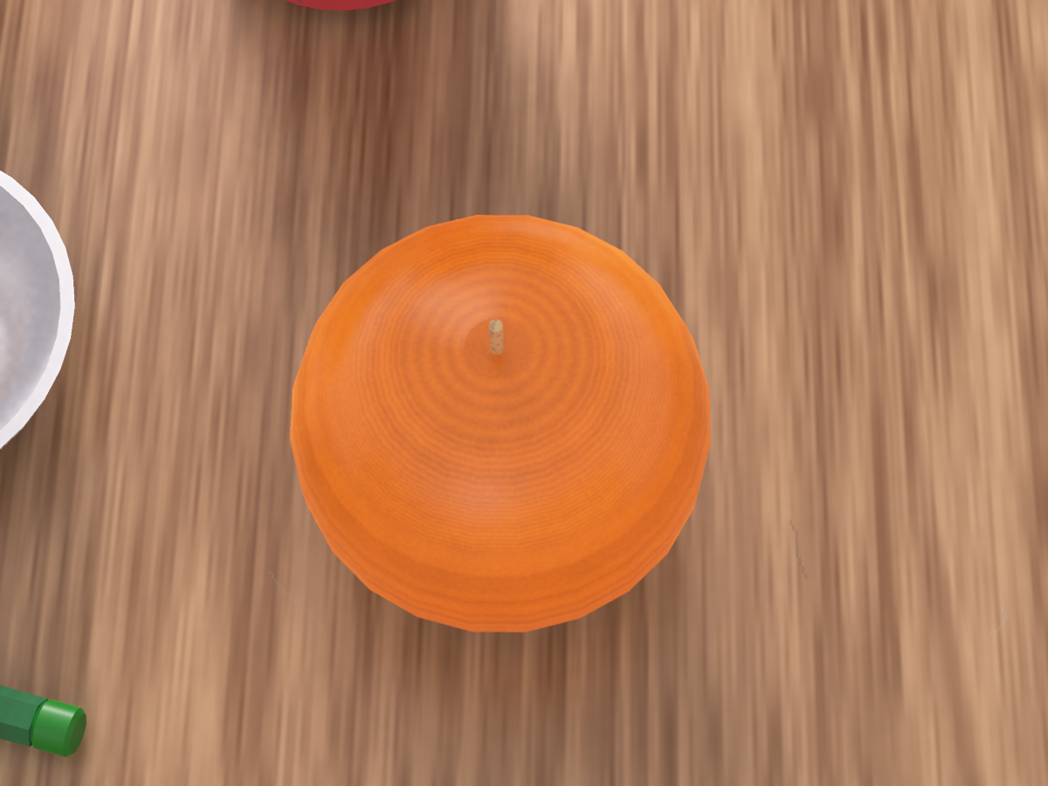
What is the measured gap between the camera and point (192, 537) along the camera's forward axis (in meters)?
0.425

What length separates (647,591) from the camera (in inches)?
16.50

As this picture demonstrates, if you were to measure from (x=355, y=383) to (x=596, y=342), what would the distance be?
1.79 inches

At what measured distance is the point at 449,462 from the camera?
353mm

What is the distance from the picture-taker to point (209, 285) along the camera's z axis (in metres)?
0.447

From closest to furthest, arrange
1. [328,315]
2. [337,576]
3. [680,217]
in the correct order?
1. [328,315]
2. [337,576]
3. [680,217]

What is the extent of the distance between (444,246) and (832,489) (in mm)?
111

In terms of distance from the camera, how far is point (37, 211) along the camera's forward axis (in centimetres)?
43.1

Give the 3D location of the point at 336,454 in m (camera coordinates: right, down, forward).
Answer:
(-0.035, 0.012, 0.364)

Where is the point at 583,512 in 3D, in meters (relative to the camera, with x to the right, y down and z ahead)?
(0.011, 0.022, 0.357)

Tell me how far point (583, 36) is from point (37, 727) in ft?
0.674

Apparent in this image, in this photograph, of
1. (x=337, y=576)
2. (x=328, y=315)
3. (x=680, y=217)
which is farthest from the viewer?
(x=680, y=217)

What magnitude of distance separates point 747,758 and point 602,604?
0.171ft

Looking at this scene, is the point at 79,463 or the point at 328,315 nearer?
the point at 328,315

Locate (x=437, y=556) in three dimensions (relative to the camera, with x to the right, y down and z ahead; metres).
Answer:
(-0.016, 0.030, 0.360)

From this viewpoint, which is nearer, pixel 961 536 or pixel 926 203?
pixel 961 536

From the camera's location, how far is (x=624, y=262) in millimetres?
380

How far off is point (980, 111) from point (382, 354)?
0.586 feet

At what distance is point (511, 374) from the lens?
354 millimetres

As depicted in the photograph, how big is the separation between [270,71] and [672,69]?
0.097m

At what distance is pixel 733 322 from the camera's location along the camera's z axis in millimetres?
442

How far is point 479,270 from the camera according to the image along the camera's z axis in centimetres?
36.5

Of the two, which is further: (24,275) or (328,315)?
(24,275)
